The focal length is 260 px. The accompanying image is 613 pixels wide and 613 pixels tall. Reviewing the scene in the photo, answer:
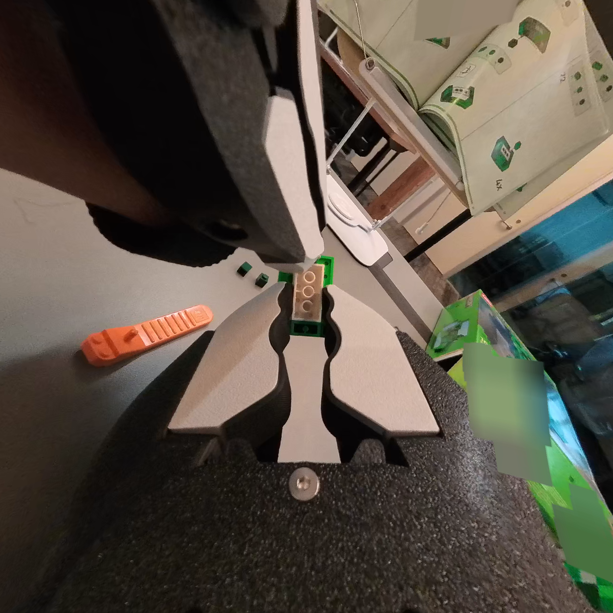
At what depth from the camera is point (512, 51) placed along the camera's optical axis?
28.2 centimetres

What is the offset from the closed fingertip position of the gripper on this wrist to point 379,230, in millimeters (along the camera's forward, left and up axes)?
(404, -155, 151)

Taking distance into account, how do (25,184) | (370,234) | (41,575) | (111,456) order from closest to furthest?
(111,456), (41,575), (25,184), (370,234)

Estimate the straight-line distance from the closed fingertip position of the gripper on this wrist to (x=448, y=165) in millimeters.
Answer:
332

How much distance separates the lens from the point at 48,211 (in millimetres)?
156

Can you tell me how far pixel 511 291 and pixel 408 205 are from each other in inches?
66.86

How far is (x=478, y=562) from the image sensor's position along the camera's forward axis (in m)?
0.041

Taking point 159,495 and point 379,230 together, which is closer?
point 159,495

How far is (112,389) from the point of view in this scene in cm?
13.1

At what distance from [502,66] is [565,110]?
4.12 inches

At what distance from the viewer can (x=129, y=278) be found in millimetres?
166

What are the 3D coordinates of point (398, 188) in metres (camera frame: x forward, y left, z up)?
(2.247, -0.805, 1.030)

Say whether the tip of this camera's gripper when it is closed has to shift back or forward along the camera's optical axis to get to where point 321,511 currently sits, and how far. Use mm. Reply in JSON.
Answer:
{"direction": "back", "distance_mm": 97}

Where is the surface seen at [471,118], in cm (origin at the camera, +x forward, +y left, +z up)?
(29.6, -19.0, 21.6)

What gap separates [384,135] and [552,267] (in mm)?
2731

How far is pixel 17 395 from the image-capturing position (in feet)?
0.359

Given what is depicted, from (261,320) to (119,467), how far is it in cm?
5.8

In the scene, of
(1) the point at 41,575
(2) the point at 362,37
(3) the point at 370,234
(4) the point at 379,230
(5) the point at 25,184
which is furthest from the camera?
(4) the point at 379,230

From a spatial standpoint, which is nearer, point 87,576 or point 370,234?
point 87,576

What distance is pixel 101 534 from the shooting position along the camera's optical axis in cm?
4.6

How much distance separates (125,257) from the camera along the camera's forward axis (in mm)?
171

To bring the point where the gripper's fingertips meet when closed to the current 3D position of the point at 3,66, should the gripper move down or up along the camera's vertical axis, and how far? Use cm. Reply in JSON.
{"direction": "up", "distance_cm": 2.1}

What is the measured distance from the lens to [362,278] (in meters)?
0.378

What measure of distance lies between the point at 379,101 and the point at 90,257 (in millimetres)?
389

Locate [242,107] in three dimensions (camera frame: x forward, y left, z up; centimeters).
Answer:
(3.8, 0.9, 2.9)

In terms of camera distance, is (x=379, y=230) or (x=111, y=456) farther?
(x=379, y=230)

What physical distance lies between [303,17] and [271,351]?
9.3 centimetres
